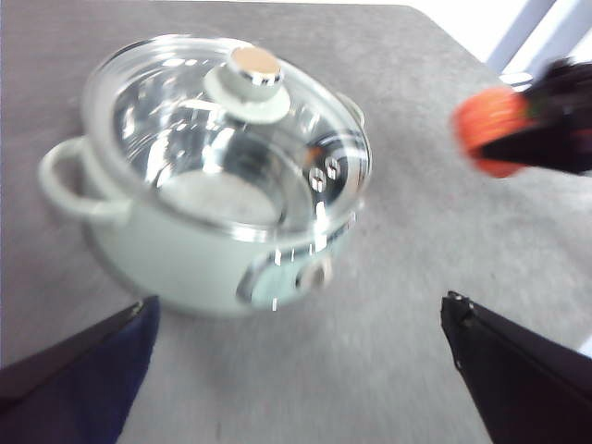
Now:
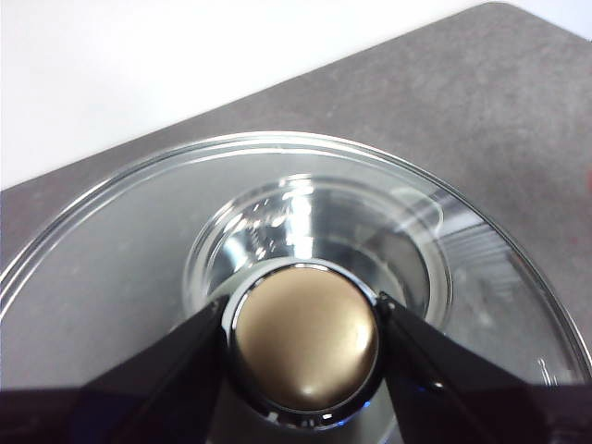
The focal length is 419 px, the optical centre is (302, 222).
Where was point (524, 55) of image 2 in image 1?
[430, 53]
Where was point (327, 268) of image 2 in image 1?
moved
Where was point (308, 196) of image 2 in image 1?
out of view
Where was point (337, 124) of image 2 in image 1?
hidden
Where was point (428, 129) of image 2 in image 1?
[345, 83]
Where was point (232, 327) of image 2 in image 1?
moved
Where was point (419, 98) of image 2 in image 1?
[340, 57]
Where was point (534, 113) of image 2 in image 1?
[431, 97]
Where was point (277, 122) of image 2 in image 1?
[199, 32]
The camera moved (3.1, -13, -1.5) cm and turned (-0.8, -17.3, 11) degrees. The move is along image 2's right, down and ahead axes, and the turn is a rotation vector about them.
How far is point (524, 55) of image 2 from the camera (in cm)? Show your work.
In image 1: (430, 53)
Lens distortion: small
Corrected for the turn = (430, 53) rotated by (0.8, 17.3, -11) degrees = (545, -16)
Shift in y = -16 - 55 = -71 px
Pixels from centre = -16 - 222 = -238 px
Depth = (focal length * move down - pixels from centre * move ahead) / shift = (419 * (-13) - (-238) * (-1.5)) / (-71) = (-5447 - 357) / (-71) = -5804 / (-71) = 81.7 cm
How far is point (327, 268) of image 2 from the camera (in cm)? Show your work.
In image 1: it moved, so can't triangulate
Estimated depth: about 11.3 cm
